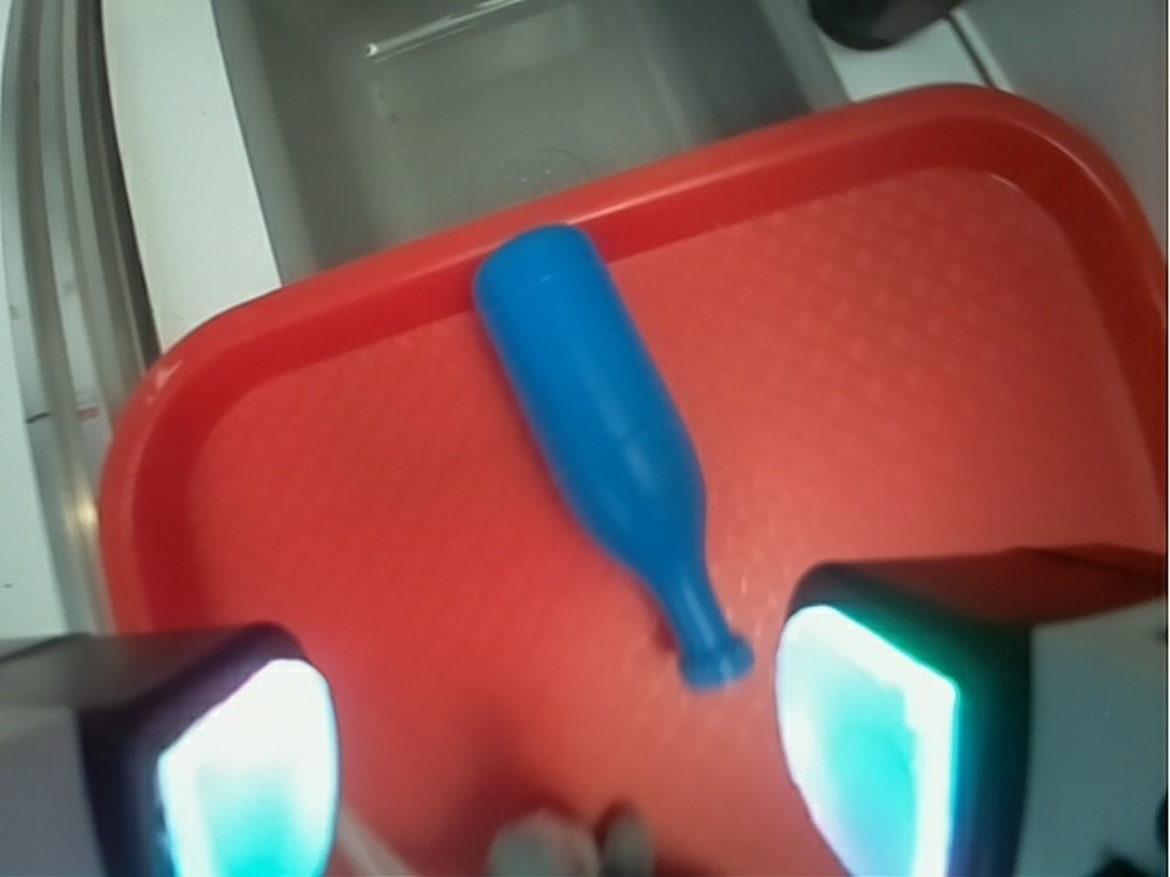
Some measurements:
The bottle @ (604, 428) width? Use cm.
Somewhere near 3.2 cm.
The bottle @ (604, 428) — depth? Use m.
Depth: 0.135 m.
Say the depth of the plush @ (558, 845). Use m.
Depth: 0.105 m.
